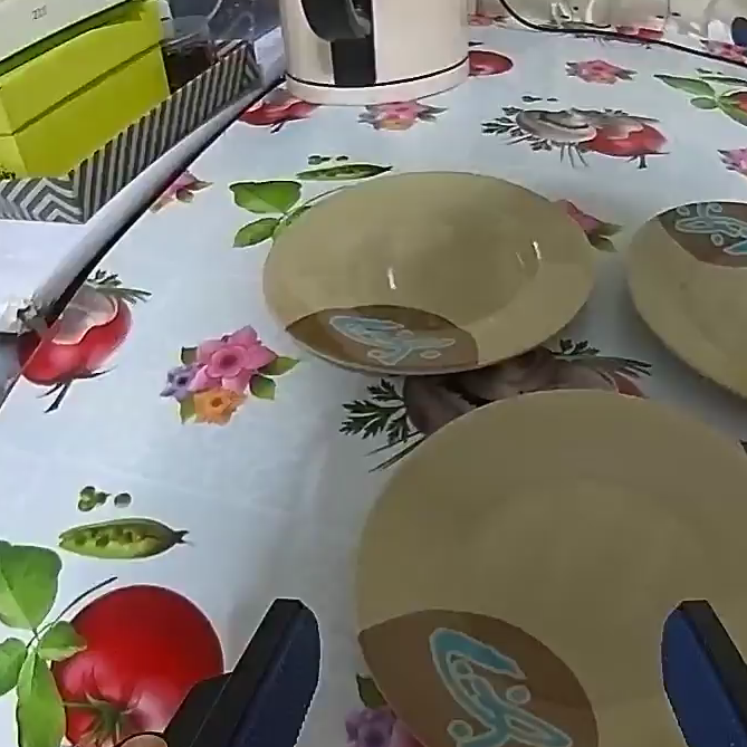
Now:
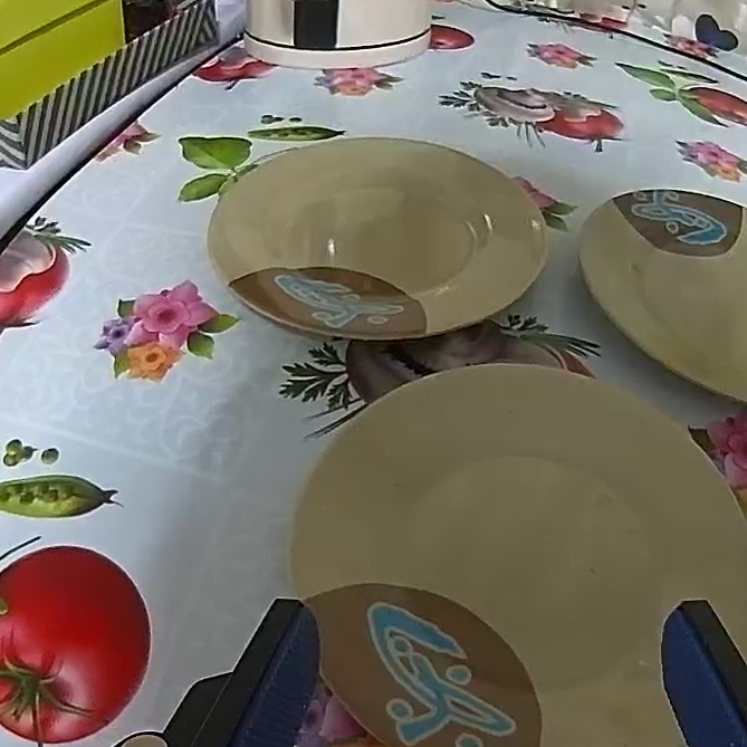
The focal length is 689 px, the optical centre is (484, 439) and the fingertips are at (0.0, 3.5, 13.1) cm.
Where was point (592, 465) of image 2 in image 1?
[645, 484]
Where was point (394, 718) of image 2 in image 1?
[455, 738]
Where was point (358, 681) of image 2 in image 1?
[421, 704]
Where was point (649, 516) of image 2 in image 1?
[703, 532]
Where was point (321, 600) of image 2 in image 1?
[383, 627]
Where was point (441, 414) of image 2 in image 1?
[495, 444]
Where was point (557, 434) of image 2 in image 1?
[610, 456]
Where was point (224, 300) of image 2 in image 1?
[283, 342]
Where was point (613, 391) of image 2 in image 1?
[663, 409]
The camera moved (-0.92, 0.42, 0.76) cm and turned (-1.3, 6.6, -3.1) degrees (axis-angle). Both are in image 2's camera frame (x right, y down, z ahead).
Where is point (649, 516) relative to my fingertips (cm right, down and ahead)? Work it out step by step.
In image 1: (703, 532)
Lens distortion: too large to triangulate
Depth by eye: about 22.9 cm
Right of the camera = (x - centre x) * depth / focal length = (649 - 484) * 22.9 / 689 = 5.5 cm
Down from the camera = (y - centre y) * depth / focal length = (516 - 439) * 22.9 / 689 = 2.6 cm
Offset = (right, down, depth) - fingertips = (5.5, 2.6, 22.9) - (0.0, 3.5, 13.1) = (5.5, -0.9, 9.8) cm
Between the fingers? no
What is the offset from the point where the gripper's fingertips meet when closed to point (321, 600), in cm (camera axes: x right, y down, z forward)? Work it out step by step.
In image 1: (383, 627)
Lens distortion: too large to triangulate
Depth by eye: about 19.0 cm
Right of the camera: about -4.7 cm
Down from the camera: about 4.6 cm
Offset = (right, down, depth) - fingertips = (-4.7, 4.6, 19.0) - (0.0, 3.5, 13.1) = (-4.7, 1.1, 5.9) cm
Between the fingers? no
